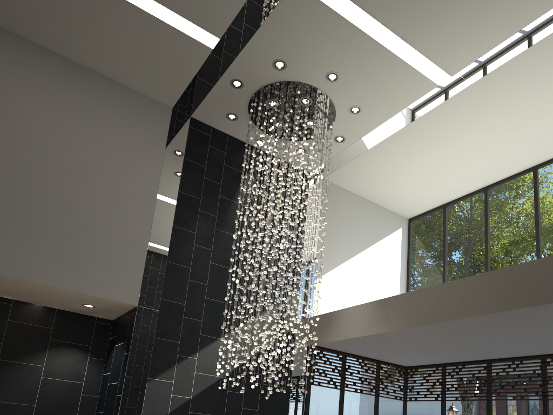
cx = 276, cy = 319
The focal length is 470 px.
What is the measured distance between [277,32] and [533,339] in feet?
16.3

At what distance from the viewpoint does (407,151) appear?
24.7 ft

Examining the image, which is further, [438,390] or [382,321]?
[438,390]

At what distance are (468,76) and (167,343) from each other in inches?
207

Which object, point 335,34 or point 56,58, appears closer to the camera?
point 335,34

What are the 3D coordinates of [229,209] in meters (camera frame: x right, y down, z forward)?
(-0.75, -1.73, 7.36)

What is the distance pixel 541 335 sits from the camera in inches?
228

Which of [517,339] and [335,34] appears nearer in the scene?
[335,34]

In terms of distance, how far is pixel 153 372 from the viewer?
6.30 m

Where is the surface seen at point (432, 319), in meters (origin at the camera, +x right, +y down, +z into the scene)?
(1.94, 0.00, 5.77)

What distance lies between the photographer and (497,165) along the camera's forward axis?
7683 mm

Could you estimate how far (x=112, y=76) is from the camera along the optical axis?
21.5 ft

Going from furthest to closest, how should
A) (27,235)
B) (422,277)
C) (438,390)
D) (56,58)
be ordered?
(422,277) → (438,390) → (56,58) → (27,235)

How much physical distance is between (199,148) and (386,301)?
371 centimetres

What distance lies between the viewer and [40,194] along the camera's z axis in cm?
585

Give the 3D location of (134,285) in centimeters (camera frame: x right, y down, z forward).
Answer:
(-193, -46, 634)

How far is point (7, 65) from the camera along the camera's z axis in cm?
587

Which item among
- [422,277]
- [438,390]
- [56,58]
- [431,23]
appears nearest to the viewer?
[431,23]

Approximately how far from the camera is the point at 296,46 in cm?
574

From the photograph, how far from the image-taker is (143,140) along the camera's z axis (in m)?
6.74

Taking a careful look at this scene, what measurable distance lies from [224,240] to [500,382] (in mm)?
4827

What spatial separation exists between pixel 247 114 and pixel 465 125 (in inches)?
127

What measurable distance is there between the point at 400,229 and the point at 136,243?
5545 millimetres
